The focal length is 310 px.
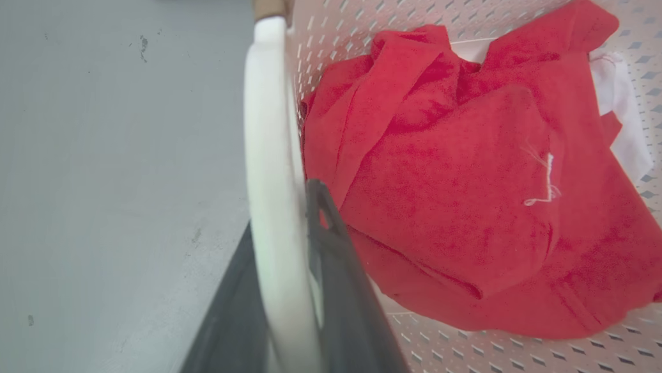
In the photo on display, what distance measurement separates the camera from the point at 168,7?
45.5cm

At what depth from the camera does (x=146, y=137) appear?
1.447ft

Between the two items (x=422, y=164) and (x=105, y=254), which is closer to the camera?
(x=422, y=164)

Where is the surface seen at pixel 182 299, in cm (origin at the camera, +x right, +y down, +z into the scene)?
(-20.4, 15.5, 42.1)

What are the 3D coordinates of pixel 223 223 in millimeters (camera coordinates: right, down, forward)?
(-153, 53, 437)

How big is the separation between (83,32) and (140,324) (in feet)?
1.490

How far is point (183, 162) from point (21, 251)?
0.264 m

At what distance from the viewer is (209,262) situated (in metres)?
0.431

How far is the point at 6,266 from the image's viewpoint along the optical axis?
1.307 feet

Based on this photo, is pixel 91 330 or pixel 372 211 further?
pixel 91 330

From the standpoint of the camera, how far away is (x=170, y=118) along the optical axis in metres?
0.447

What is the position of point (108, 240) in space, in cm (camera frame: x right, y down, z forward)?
(-31.6, 7.7, 42.0)

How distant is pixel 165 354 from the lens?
16.11 inches

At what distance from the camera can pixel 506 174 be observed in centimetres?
19.2

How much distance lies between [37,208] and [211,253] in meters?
0.268

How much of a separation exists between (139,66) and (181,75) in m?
0.068

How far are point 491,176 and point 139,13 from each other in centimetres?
54.3

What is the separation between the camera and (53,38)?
0.437 metres

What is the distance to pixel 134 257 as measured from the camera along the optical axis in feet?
1.380

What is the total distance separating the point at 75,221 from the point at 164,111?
0.204m

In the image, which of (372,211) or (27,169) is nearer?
(372,211)
